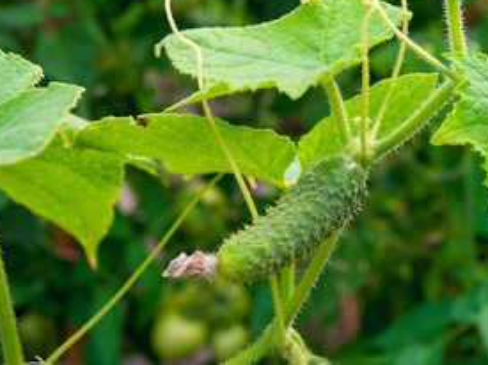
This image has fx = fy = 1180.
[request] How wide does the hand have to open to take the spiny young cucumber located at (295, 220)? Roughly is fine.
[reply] 19 millimetres.
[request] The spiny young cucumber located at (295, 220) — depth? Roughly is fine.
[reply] 374 millimetres.
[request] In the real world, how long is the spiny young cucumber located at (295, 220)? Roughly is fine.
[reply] 57 millimetres.
